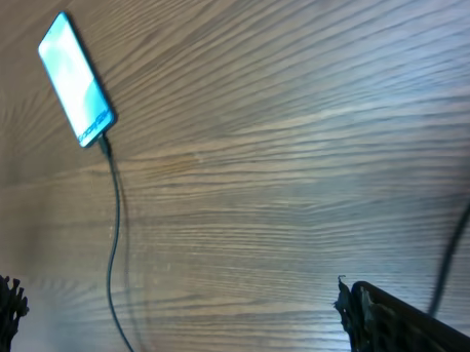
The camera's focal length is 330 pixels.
Q1. How far are you from the phone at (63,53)? Measure from the fingertips. Round it.
A1. 40 cm.

